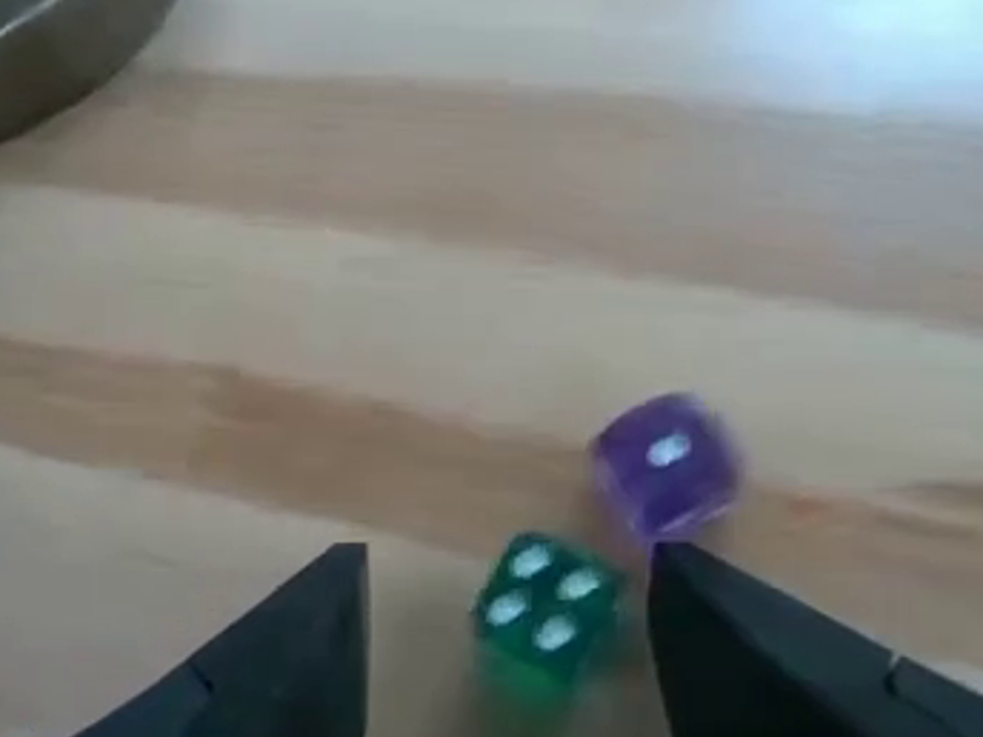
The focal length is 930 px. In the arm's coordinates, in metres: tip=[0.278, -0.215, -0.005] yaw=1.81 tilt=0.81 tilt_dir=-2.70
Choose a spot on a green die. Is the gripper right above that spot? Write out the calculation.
Green die: at (547, 607)
Spot straight below the gripper: (525, 572)
Gap right in the image ≈ 0.003 m
Gap up in the image ≈ -0.004 m
Image right, in the arm's axes = (cos(yaw), sin(yaw)) = (cos(1.81), sin(1.81)) = (-0.237, 0.972)
Image up, in the arm's axes = (-sin(yaw), cos(yaw)) = (-0.972, -0.237)
Move = gap right × image right + gap up × image up = 0.003 × (-0.237, 0.972) + (-0.004) × (-0.972, -0.237) = (0.003, 0.004) m
New position = tip + move = (0.278, -0.215) + (0.003, 0.004) = (0.281, -0.211) m
Distance to move = √(0.003² + 0.004²) = 0.005 m
Lined up (within 0.02 m)? 0.005 < 0.02, so yes
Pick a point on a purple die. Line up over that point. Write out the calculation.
Purple die: at (667, 464)
Spot straight below the gripper: (525, 572)
Gap right in the image ≈ 0.018 m
Gap up in the image ≈ 0.012 m
Image right, in the arm's axes = (cos(yaw), sin(yaw)) = (cos(1.81), sin(1.81)) = (-0.237, 0.972)
Image up, in the arm's axes = (-sin(yaw), cos(yaw)) = (-0.972, -0.237)
Move = gap right × image right + gap up × image up = 0.018 × (-0.237, 0.972) + 0.012 × (-0.972, -0.237) = (-0.016, 0.015) m
New position = tip + move = (0.278, -0.215) + (-0.016, 0.015) = (0.262, -0.200) m
Distance to move = √((-0.016)² + 0.015²) = 0.022 m
Lined up already (within 0.02 m)? 0.022 ≥ 0.02, so no
